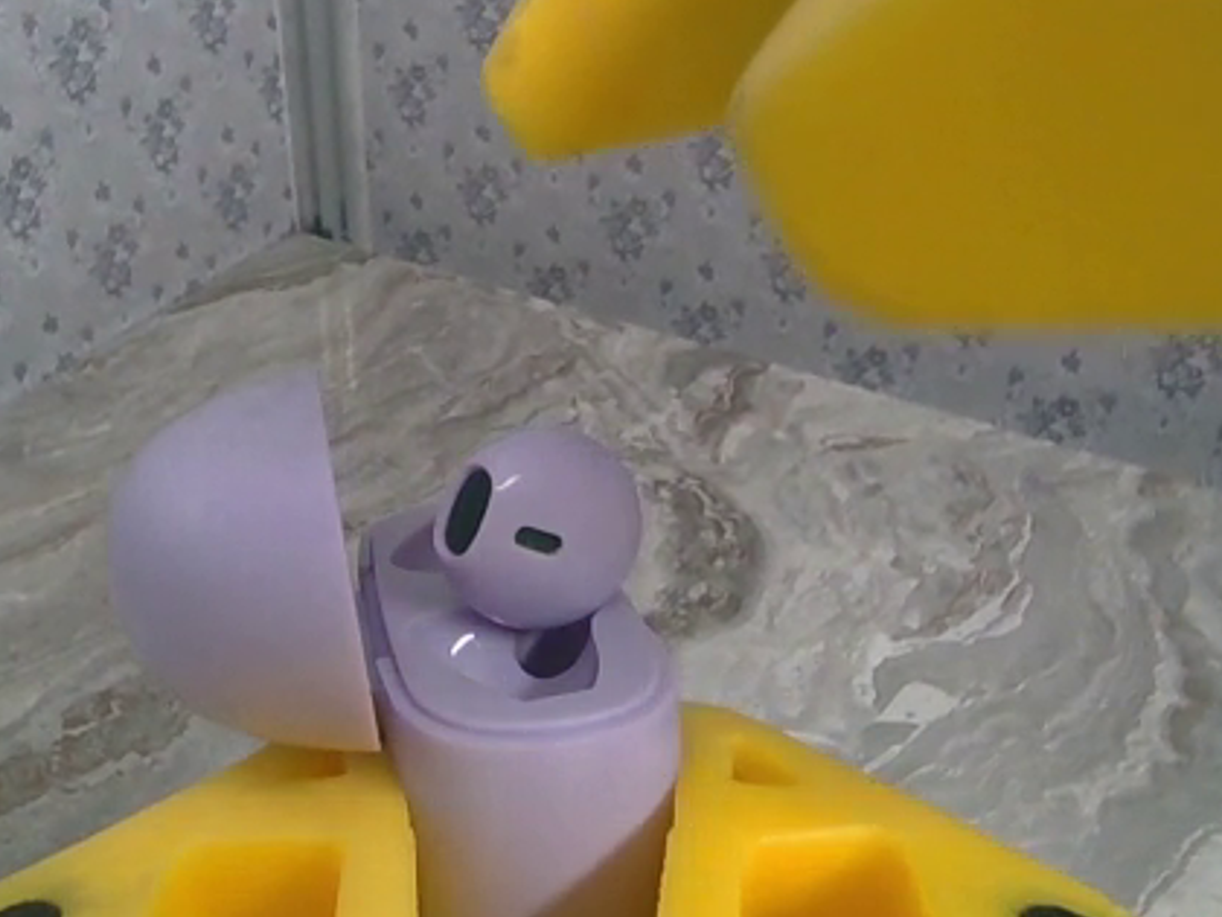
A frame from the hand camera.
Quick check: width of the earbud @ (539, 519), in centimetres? 1.6
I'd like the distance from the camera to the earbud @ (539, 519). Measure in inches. 3.3
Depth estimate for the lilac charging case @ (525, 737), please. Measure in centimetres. 7.1
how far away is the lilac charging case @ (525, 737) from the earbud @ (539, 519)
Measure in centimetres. 1.7
